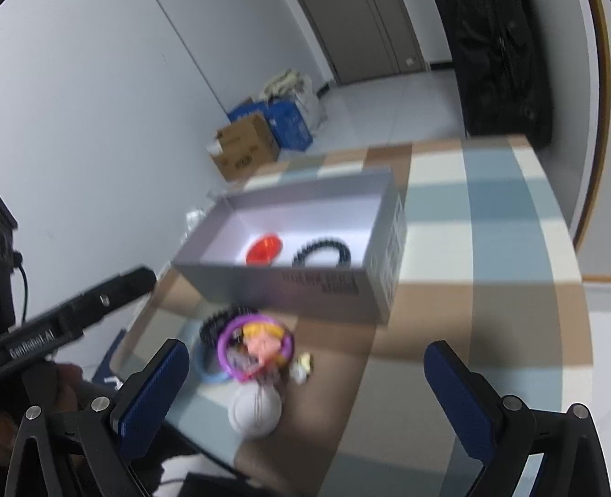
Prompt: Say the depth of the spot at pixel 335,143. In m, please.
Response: Around 1.418 meters.

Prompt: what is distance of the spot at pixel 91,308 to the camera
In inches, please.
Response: Around 4.5 inches.

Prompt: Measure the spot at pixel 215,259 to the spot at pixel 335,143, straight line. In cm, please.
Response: Around 129.7 centimeters.

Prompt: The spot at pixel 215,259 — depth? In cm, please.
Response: Around 27.8 centimeters.

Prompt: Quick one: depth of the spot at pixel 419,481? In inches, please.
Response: Around 3.9 inches.

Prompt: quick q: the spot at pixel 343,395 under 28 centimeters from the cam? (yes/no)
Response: Yes.

